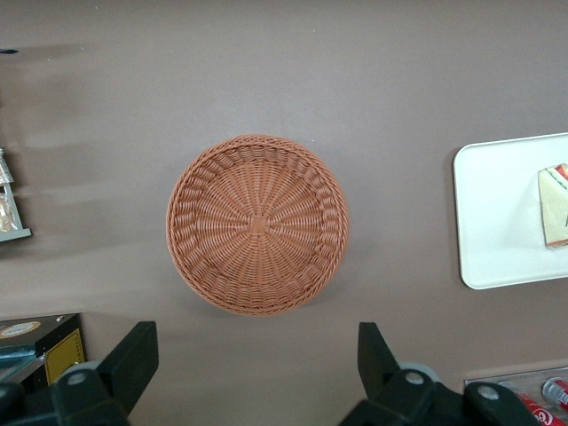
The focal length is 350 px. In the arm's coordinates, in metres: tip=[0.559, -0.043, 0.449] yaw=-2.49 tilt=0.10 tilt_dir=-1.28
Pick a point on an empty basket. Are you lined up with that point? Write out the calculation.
Empty basket: pixel (258, 224)
Where the gripper would land: (269, 230)
Error right in the image ≈ -0.018 m
Error up in the image ≈ 0.009 m
Image right, in the arm's axes = (cos(yaw), sin(yaw)) = (cos(-2.49), sin(-2.49)) = (-0.795, -0.606)
Image up, in the arm's axes = (-sin(yaw), cos(yaw)) = (0.606, -0.795)
Move = error right · image right + error up · image up = -0.018 · (-0.795, -0.606) + 0.009 · (0.606, -0.795) = (0.020, 0.004) m
New position = tip + move = (0.559, -0.043) + (0.020, 0.004) = (0.579, -0.039) m
Distance to move = √(0.020² + 0.004²) = 0.02040 m
Lined up (within 0.02 m)? 0.02040 ≥ 0.02, so no
